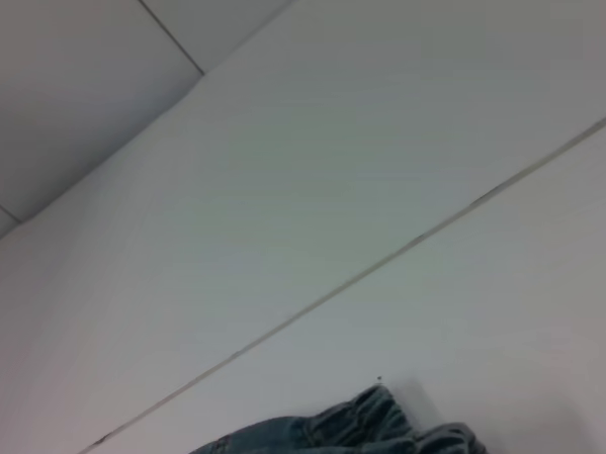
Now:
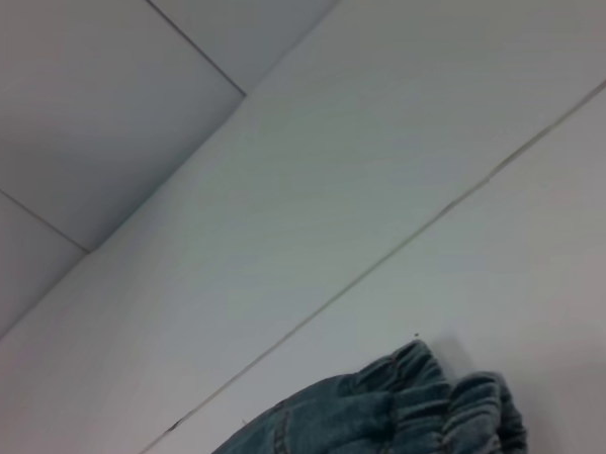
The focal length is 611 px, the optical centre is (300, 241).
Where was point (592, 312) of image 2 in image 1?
[570, 377]
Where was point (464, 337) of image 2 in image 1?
[430, 383]
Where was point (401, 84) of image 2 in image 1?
[373, 88]
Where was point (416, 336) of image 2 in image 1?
[378, 379]
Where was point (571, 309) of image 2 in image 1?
[547, 370]
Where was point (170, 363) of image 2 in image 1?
[102, 363]
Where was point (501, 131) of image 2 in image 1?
[478, 158]
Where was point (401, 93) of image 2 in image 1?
[372, 99]
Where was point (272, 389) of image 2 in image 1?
[215, 411]
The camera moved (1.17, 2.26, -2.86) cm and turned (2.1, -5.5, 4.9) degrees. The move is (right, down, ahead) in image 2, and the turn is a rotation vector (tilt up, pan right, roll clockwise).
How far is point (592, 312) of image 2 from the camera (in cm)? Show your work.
Match in image 1: (570, 377)
Lens distortion: small
Without the rotation = (570, 377) rotated by (-2.1, 5.5, -4.9) degrees = (659, 381)
Parallax in y = 381 - 312 = 69 px
Pixels from centre = 381 - 241 = 140 px
Depth = (focal length * move down - pixels from centre * move ahead) / parallax = (611 * 2.26 - 140 * (-2.86)) / 69 = (1380.86 - (-400.4)) / 69 = 1781.26 / 69 = 25.8 cm
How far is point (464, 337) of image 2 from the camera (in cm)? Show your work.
Match in image 1: (430, 383)
Lens distortion: small
Without the rotation = (430, 383) rotated by (-2.1, 5.5, -4.9) degrees = (507, 396)
Parallax in y = 396 - 337 = 59 px
Pixels from centre = 396 - 241 = 155 px
Depth = (focal length * move down - pixels from centre * move ahead) / parallax = (611 * 2.26 - 155 * (-2.86)) / 59 = (1380.86 - (-443.3)) / 59 = 1824.16 / 59 = 30.9 cm
